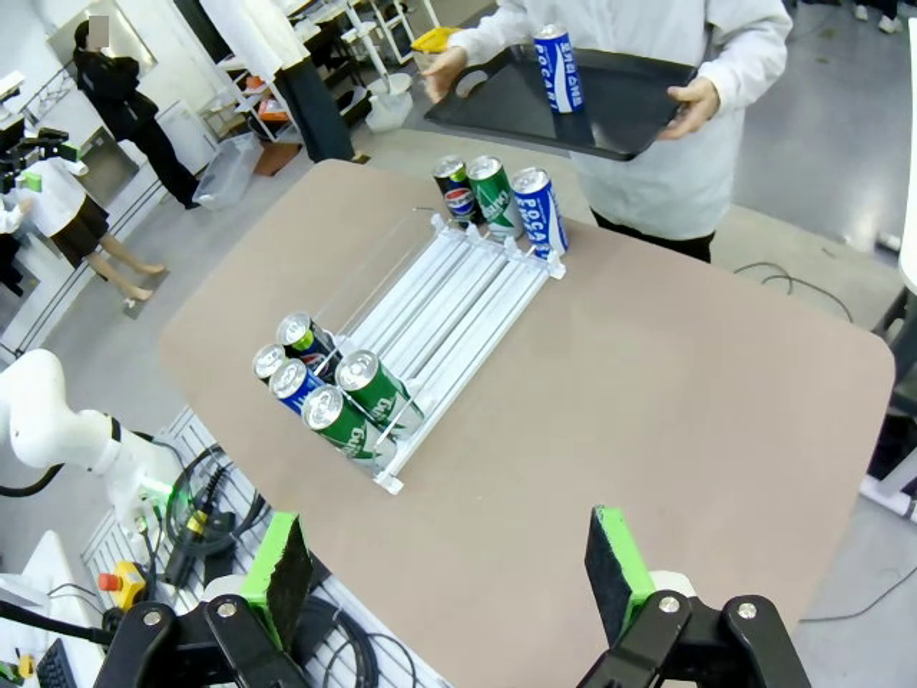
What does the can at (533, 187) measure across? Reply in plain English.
Roughly 52 mm.

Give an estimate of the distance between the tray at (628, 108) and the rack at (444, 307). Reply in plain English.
Around 384 mm.

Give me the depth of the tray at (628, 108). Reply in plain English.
I'd estimate 631 mm.

